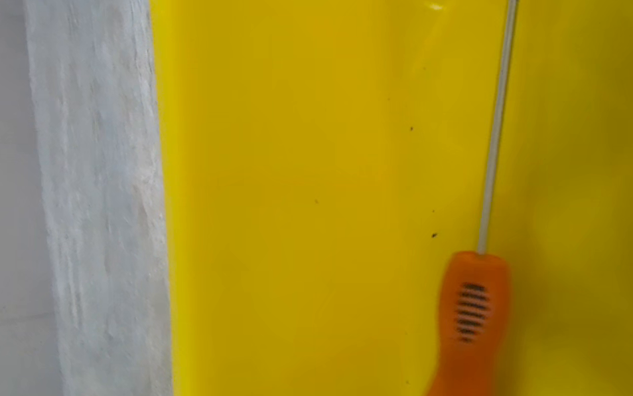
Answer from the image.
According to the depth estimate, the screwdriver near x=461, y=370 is 11.7 cm from the camera.
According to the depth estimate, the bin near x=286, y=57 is 13.0 cm from the camera.
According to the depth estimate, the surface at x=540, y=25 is 10.8 cm from the camera.
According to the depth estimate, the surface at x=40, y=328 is 55.6 cm from the camera.
